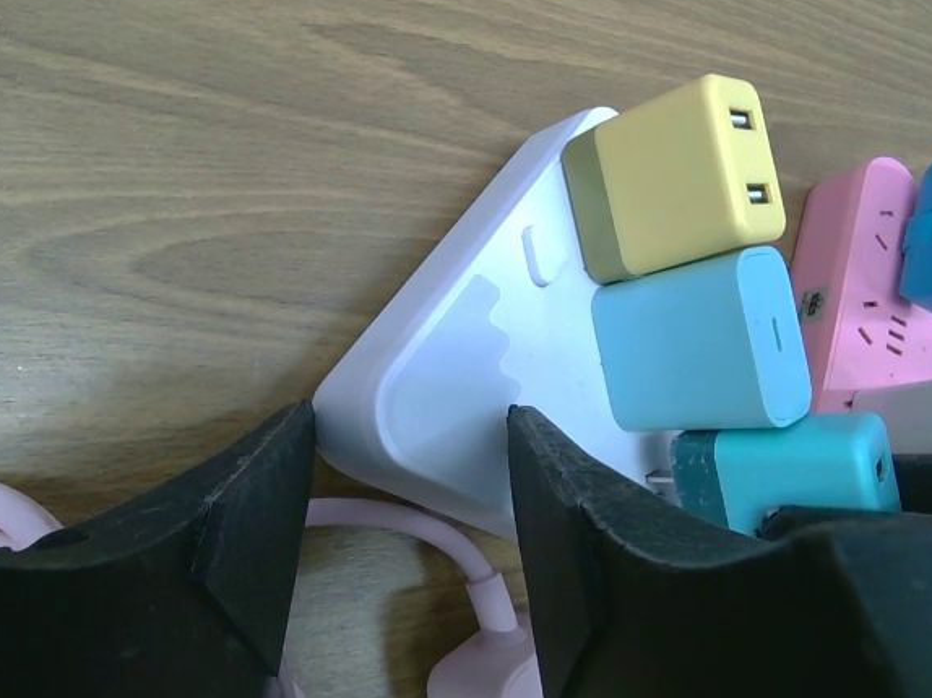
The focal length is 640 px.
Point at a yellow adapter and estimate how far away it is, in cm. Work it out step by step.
Location: (671, 180)
Edges: (572, 202), (769, 150)
Span in pixels = √((769 - 572)² + (202 - 150)²) = 204 px
Actual span ≈ 4.8 cm
Distance = focal length × actual span / span in pixels = 640 × 4.8 / 204 = 15.1 cm
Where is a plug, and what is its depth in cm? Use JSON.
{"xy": [830, 460], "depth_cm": 13.8}
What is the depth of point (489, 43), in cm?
21.5
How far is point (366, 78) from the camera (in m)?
0.193
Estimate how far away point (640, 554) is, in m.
0.062
